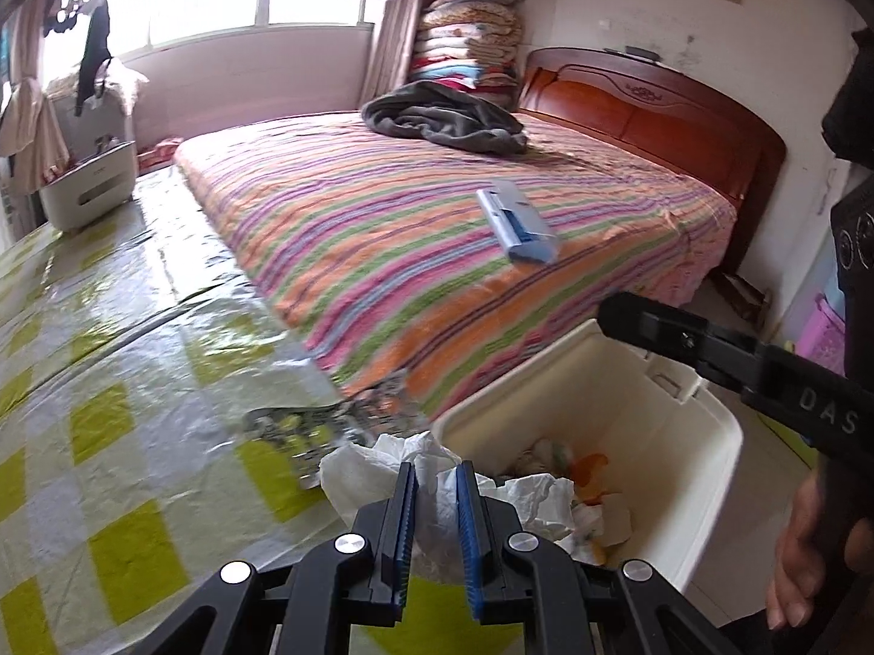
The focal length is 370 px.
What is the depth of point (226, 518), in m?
0.153
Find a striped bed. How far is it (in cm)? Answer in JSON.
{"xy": [435, 240], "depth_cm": 35.3}
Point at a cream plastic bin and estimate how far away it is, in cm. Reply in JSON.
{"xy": [720, 426], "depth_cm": 23.5}
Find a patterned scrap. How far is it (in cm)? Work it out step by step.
Position in the image: (291, 422)
Endpoints: (276, 449), (420, 411)
Size in the image = √((420 - 276)² + (449 - 411)²) = 149 px
True size ≈ 8.5 cm
Distance = focal length × true size / size in the image = 370 × 8.5 / 149 = 21.1 cm
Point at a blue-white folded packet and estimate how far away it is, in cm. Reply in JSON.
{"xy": [517, 222], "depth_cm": 34.1}
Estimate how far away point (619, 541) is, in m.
0.297
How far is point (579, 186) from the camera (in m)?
0.643
